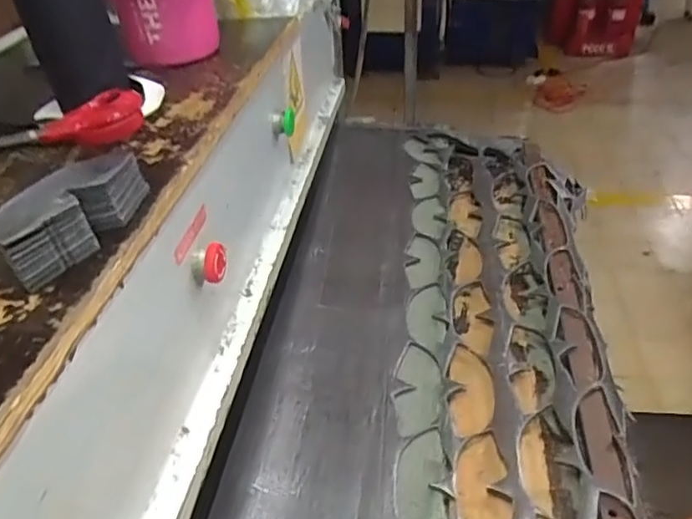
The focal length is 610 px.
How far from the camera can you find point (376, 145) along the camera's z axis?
1222 mm

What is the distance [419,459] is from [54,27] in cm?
59.0

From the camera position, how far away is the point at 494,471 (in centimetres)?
64.9

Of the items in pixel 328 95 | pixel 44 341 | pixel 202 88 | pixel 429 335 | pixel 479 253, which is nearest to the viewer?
pixel 44 341

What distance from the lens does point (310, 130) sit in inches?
44.61

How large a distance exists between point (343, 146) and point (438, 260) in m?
0.383

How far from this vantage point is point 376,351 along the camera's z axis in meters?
0.797

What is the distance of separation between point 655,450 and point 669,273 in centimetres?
101.9

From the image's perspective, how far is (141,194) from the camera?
1.697 ft

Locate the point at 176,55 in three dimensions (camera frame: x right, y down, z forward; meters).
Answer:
(-0.233, -0.282, 0.848)

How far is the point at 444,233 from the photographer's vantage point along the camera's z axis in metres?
1.005

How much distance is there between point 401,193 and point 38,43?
24.76 inches

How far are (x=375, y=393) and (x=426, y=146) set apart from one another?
664 millimetres

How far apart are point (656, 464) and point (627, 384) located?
11.44 inches

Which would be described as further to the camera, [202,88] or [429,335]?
[429,335]

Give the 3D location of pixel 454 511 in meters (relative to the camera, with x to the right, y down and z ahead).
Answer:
(0.110, 0.256, 0.617)

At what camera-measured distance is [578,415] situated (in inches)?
26.15

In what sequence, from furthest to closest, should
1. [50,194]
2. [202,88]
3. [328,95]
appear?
1. [328,95]
2. [202,88]
3. [50,194]

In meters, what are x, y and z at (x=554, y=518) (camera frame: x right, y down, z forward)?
(0.206, 0.256, 0.596)

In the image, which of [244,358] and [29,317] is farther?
[244,358]

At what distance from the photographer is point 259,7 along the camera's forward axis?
1.054m

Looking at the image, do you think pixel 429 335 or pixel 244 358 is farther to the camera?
pixel 429 335

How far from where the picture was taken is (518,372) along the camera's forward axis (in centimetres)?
74.3
